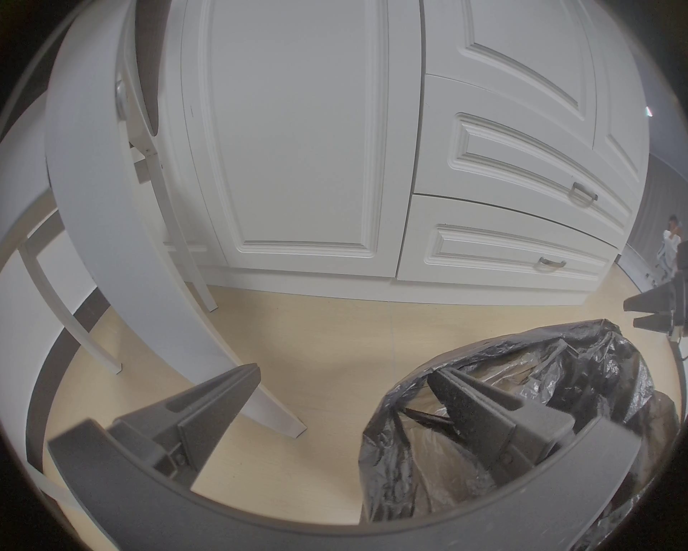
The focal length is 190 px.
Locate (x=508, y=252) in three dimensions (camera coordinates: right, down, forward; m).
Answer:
(0.348, -0.048, 0.309)

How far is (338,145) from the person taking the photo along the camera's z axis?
0.794 feet

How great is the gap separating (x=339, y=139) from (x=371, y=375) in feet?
1.286

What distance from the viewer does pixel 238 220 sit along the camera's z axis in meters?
0.340

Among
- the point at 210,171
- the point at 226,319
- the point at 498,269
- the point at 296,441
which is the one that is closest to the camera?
the point at 296,441

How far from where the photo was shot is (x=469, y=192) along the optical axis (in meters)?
0.255

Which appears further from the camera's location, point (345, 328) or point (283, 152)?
point (345, 328)

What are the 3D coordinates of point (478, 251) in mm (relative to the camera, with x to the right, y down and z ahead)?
(271, -48, 319)

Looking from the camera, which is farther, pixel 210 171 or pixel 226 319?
pixel 226 319

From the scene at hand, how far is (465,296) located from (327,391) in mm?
381

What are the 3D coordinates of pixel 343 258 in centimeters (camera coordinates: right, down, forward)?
(0.1, -3.5, 36.8)

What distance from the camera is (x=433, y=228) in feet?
1.009

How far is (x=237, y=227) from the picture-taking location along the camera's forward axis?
35.1cm

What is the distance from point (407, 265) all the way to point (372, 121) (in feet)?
0.861

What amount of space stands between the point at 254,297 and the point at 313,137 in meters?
0.395

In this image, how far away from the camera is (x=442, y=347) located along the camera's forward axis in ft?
1.132

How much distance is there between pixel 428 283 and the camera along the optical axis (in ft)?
1.296

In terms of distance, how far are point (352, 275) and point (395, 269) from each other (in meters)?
0.091

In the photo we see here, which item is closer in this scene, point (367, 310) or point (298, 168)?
point (298, 168)

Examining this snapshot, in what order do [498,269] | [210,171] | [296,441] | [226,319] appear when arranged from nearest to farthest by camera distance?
[296,441]
[210,171]
[498,269]
[226,319]

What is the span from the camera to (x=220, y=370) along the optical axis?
0.081 meters

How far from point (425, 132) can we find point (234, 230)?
0.393 meters

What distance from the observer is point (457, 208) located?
10.90 inches
